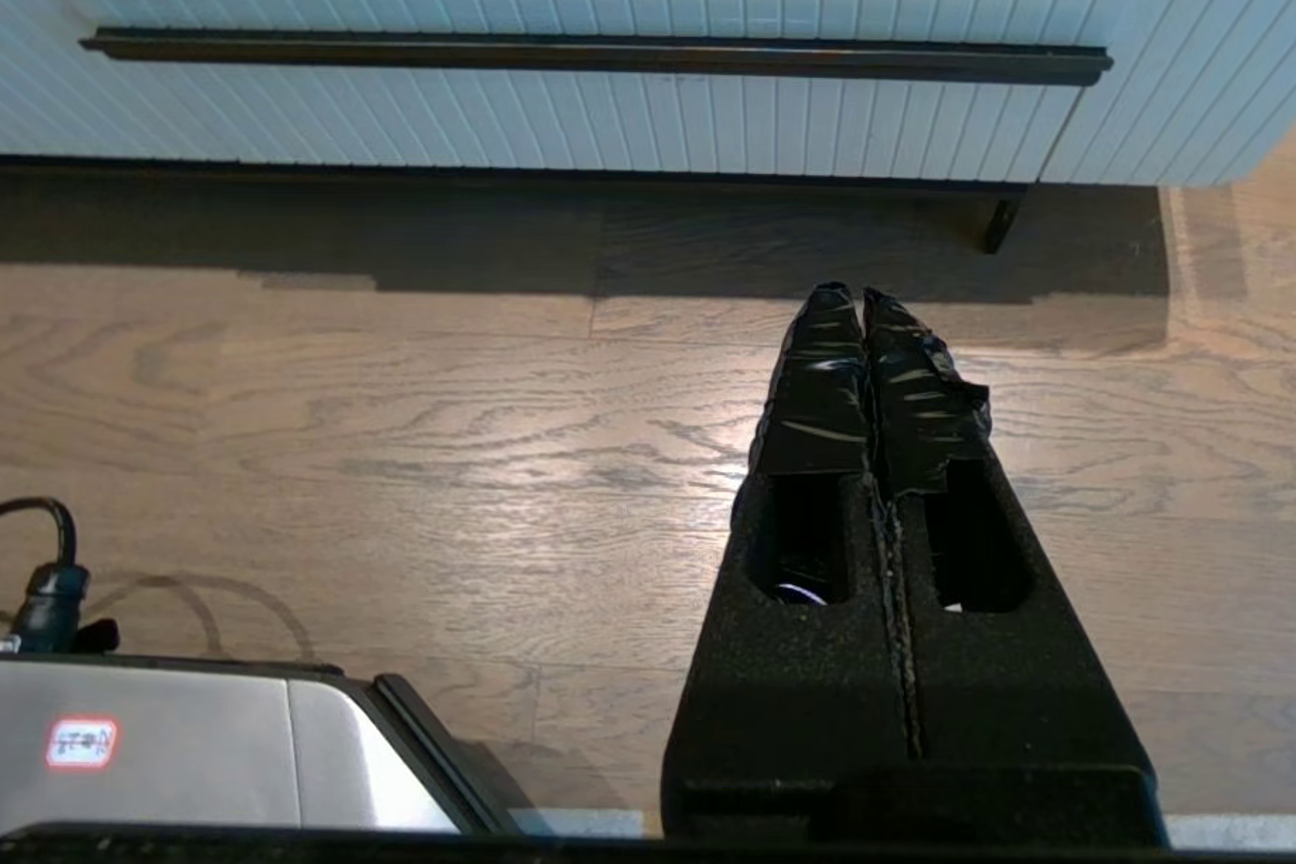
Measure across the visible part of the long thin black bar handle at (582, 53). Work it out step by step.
True span ≈ 59.1 cm
Edges: (79, 40), (1109, 67)
Apparent span = √((1109 − 79)² + (67 − 40)²) = 1030 px
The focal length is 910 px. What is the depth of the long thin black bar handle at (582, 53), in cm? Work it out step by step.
Distance = focal length × true span ÷ apparent span = 910 × 59.1 ÷ 1030 = 52.2 cm
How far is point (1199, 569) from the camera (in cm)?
68.9
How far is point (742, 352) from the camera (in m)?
0.737
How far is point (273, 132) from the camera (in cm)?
62.6
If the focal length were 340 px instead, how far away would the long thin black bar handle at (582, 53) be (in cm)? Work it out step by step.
Distance = focal length × true span ÷ apparent span = 340 × 59.1 ÷ 1030 = 19.5 cm
